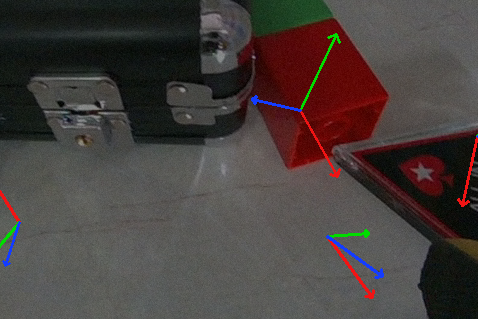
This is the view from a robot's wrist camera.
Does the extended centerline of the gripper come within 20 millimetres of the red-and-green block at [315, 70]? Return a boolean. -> false
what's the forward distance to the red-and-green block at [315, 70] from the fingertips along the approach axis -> 79 millimetres
